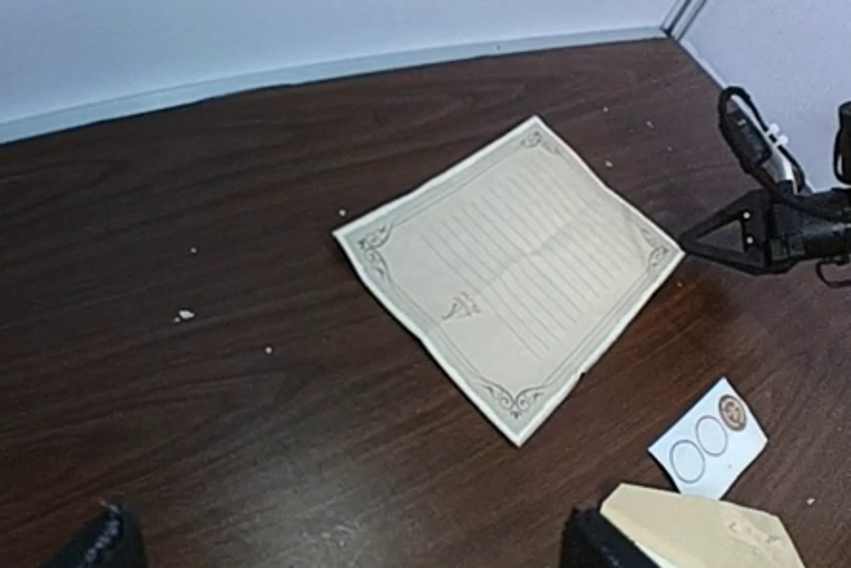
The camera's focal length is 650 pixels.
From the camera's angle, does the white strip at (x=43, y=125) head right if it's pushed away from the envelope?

no

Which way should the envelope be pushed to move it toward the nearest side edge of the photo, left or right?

right

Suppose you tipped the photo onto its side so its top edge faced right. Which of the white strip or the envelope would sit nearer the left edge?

the envelope

